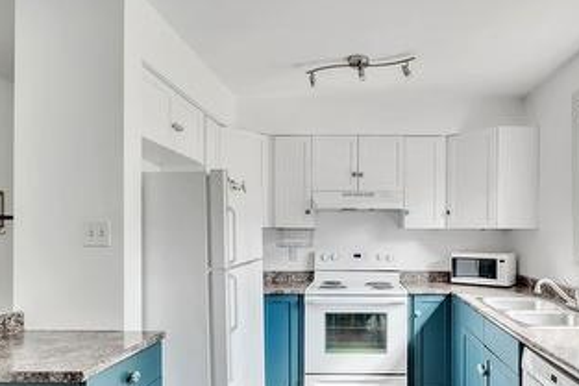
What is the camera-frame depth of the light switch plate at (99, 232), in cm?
196.9
